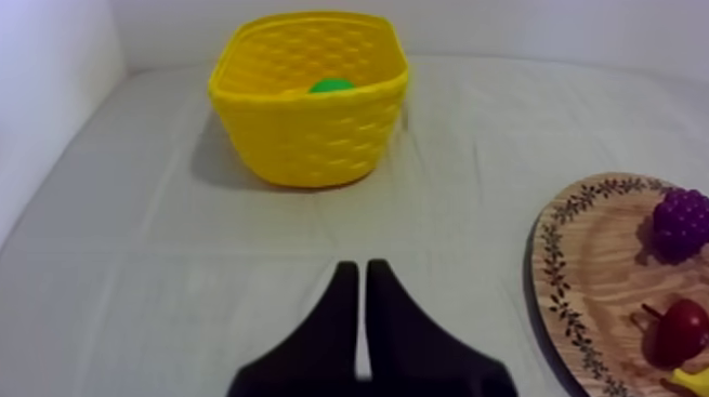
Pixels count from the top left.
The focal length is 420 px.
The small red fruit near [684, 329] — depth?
9.7 inches from the camera.
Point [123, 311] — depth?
12.9 inches from the camera.
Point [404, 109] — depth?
21.7 inches from the camera.
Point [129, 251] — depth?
15.0 inches from the camera.
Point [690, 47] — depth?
24.7 inches from the camera.
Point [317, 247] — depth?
15.0 inches from the camera.
